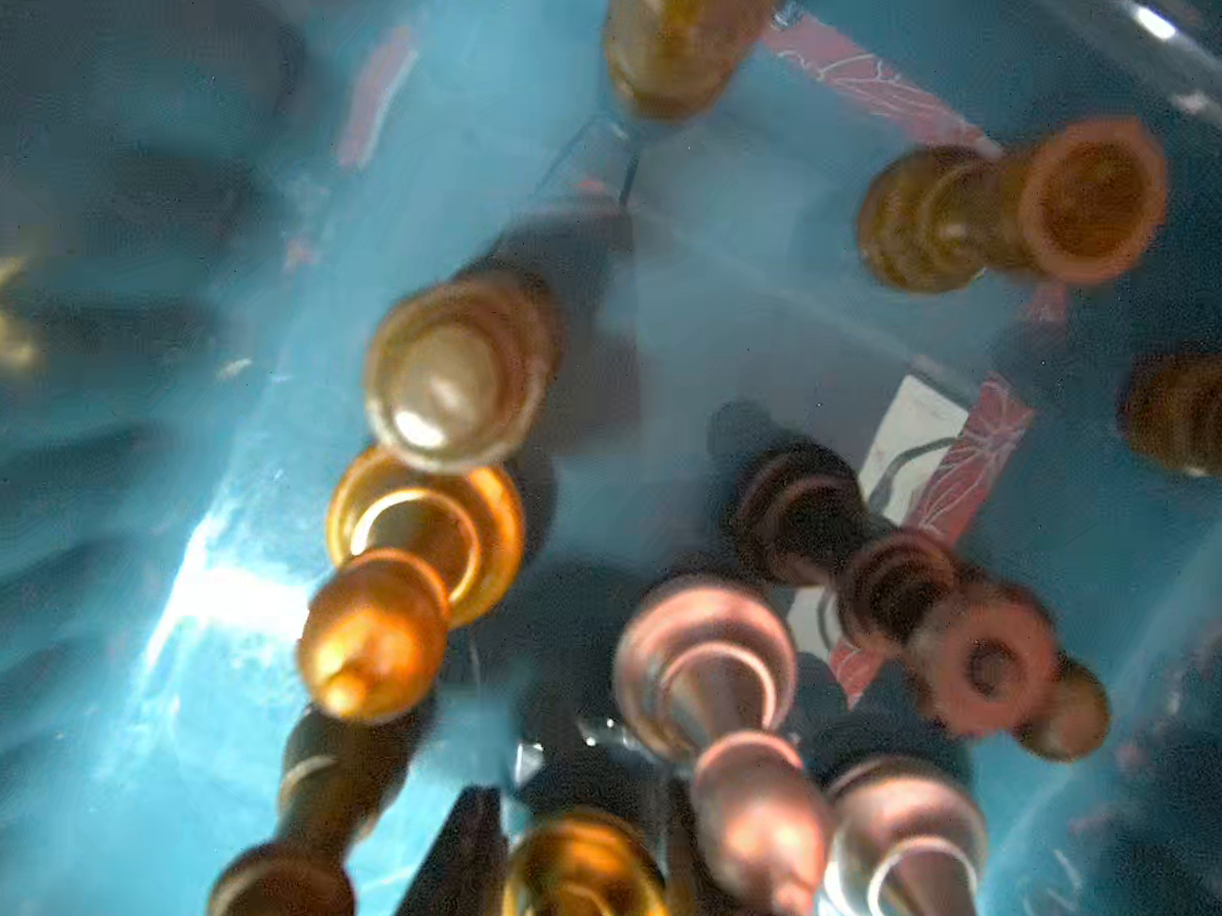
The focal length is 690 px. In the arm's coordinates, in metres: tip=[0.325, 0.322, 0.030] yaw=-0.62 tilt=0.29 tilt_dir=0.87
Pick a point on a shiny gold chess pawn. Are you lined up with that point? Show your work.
Shiny gold chess pawn: pixel (582, 903)
Where the gripper would land: (588, 763)
Gap right in the image ~ -0.001 m
Gap up in the image ~ -0.011 m
Image right, in the arm's axes = (cos(yaw), sin(yaw)) = (cos(-0.62), sin(-0.62)) = (0.814, -0.581)
Image up, in the arm's axes = (-sin(yaw), cos(yaw)) = (0.581, 0.814)
Move = gap right * image right + gap up * image up = -0.001 * (0.814, -0.581) + (-0.011) * (0.581, 0.814) = (-0.007, -0.008) m
New position = tip + move = (0.325, 0.322) + (-0.007, -0.008) = (0.318, 0.314) m
Distance to move = sqrt((-0.007)**2 + (-0.008)**2) = 0.011 m
Lined up (within 0.02 m)? 0.011 < 0.02, so yes
